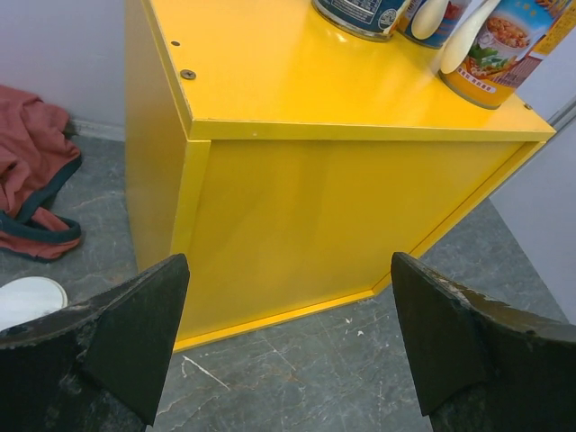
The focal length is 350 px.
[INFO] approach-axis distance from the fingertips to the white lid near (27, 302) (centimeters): 7.1
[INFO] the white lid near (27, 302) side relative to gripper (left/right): left
